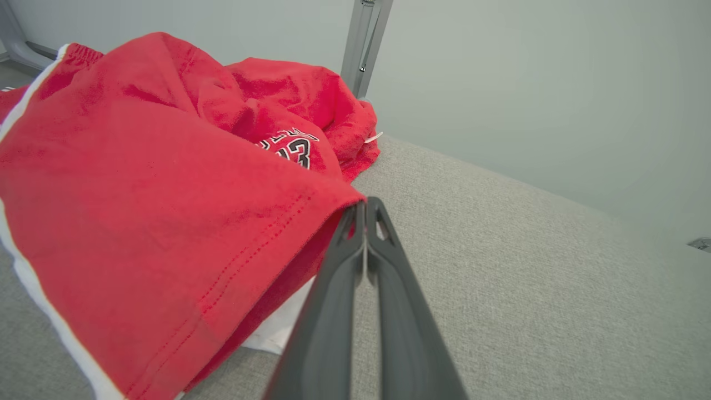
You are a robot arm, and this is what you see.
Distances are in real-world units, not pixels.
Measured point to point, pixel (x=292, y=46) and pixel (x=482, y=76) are 0.369m apart.
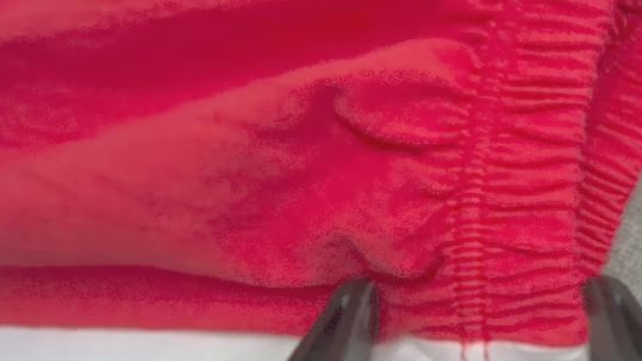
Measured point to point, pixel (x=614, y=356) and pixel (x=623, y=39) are 0.068m apart.
